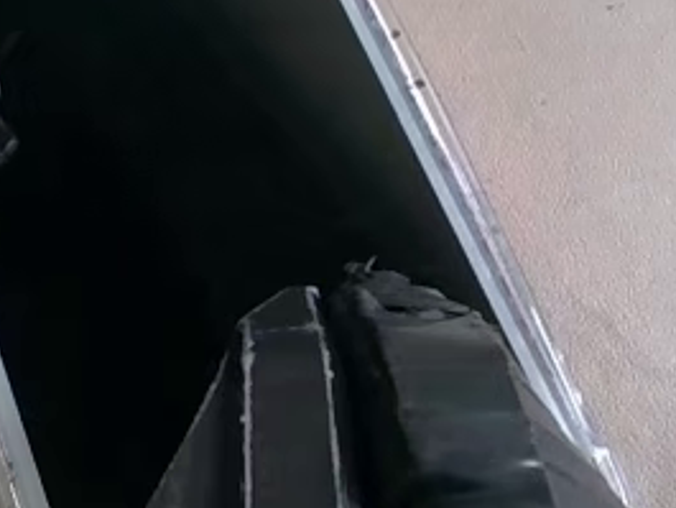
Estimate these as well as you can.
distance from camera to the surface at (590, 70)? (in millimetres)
That's 125 millimetres.
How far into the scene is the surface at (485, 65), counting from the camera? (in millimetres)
Its depth is about 124 millimetres.
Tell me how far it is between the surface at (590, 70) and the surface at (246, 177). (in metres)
About 0.044 metres apart.
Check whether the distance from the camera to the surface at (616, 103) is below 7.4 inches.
yes
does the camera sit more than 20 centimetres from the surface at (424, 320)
no
